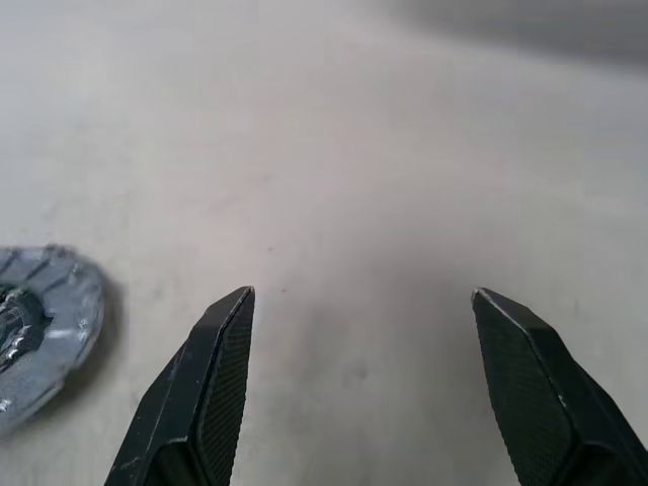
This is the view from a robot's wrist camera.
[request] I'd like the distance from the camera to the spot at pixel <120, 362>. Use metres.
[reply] ~0.134 m
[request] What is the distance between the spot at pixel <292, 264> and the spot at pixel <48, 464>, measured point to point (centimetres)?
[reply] ~10.0 cm
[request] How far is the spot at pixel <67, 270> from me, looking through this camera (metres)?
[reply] ~0.153 m
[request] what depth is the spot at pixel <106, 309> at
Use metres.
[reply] ~0.147 m
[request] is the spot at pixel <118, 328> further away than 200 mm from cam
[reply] no
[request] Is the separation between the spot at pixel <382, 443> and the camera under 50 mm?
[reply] no
